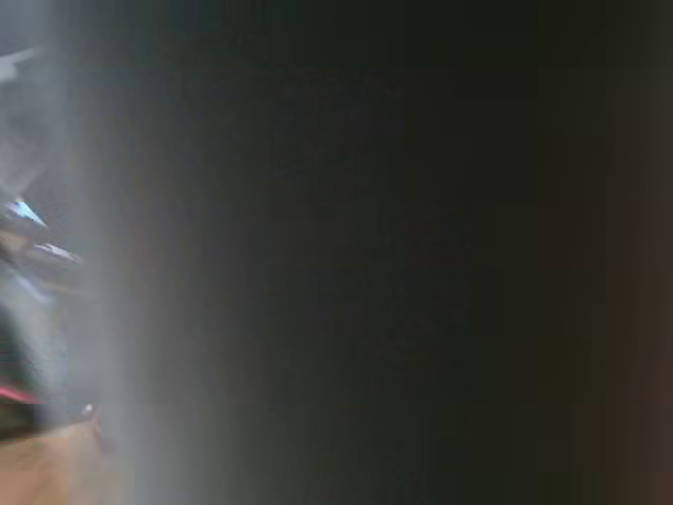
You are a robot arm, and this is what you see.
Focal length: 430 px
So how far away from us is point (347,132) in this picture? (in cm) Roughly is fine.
About 8 cm.
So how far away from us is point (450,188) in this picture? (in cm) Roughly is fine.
About 8 cm.
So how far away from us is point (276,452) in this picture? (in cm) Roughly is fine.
About 9 cm.
